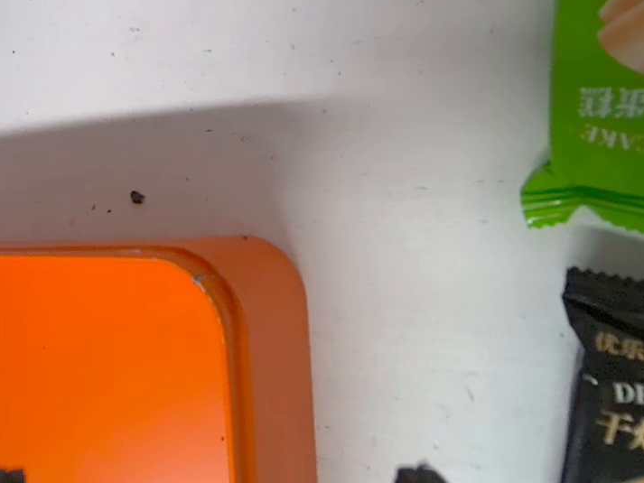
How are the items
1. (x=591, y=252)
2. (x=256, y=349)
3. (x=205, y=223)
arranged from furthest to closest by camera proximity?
1. (x=205, y=223)
2. (x=591, y=252)
3. (x=256, y=349)

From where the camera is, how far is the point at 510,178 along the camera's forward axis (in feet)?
0.620

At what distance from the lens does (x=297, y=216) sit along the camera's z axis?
206mm

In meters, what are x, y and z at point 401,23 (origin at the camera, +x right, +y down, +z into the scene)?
(0.024, -0.065, 0.194)

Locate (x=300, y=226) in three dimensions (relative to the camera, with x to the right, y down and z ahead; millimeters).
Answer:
(-9, -6, 206)

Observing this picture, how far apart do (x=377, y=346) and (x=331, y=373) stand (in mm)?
17

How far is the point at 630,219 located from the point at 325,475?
112 mm

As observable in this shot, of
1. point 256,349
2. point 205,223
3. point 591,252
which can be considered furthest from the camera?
point 205,223

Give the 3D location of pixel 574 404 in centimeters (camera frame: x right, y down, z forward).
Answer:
(6.0, 3.6, 17.5)

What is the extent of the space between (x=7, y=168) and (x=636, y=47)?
0.222 metres

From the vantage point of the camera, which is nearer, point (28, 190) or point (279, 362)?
point (279, 362)

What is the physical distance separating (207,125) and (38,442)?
5.35 inches

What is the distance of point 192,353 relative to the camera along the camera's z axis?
0.215 metres

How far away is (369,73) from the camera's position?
0.647 ft

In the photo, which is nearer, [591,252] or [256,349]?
[256,349]

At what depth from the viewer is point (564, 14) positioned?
171mm

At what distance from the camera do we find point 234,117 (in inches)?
8.24

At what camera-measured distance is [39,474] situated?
0.235 m

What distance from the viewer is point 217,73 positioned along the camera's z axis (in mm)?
210

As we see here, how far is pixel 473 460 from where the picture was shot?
0.197 m

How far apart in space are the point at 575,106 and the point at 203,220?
11.8 centimetres

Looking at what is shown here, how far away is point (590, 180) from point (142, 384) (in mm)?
155

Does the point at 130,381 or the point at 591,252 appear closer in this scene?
the point at 591,252
